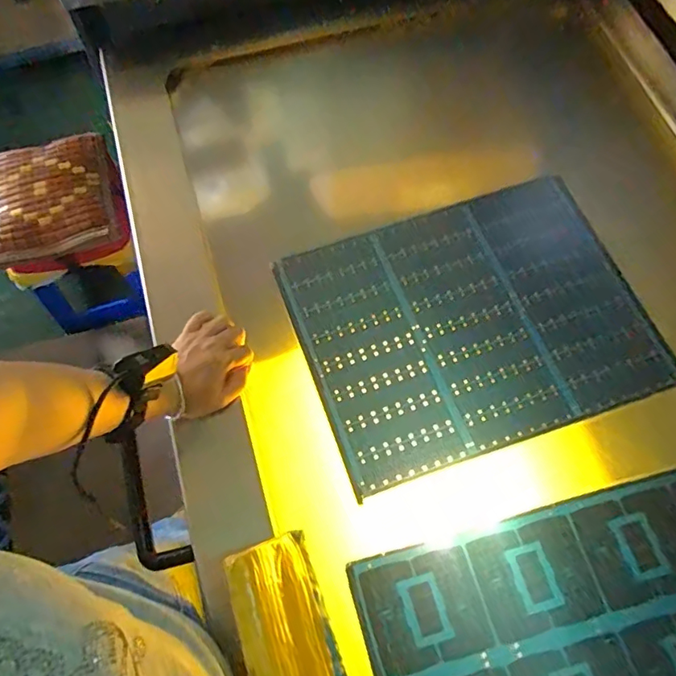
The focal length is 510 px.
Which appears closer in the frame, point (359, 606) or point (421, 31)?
point (359, 606)

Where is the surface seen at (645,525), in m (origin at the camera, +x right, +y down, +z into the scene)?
(0.342, 0.211, 0.599)

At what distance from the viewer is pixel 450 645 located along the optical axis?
1.772ft

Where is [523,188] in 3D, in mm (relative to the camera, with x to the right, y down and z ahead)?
(269, -218, 775)

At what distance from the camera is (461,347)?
0.665 meters

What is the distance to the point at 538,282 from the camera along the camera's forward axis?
71.0 cm

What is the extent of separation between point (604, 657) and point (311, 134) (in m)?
0.928

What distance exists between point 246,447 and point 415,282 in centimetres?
31.4

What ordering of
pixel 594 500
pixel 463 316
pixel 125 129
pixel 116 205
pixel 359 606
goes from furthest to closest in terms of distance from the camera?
pixel 116 205 > pixel 125 129 > pixel 463 316 > pixel 594 500 > pixel 359 606

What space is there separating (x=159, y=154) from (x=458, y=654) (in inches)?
36.46

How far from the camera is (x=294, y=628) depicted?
1.550ft

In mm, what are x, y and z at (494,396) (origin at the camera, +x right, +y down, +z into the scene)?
(190, 72, 643)

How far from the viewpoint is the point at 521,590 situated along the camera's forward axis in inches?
22.26

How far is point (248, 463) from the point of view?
1.952ft

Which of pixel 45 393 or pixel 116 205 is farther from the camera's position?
pixel 116 205

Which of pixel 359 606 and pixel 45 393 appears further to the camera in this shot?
pixel 359 606

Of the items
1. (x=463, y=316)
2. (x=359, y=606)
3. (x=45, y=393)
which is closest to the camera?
(x=45, y=393)

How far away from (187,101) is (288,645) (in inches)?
33.44

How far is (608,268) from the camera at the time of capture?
72.5cm

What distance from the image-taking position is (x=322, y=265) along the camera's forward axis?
700 millimetres

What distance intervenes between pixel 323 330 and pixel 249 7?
541mm

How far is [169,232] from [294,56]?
0.437 m

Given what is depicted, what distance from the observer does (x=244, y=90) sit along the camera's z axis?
2.966ft
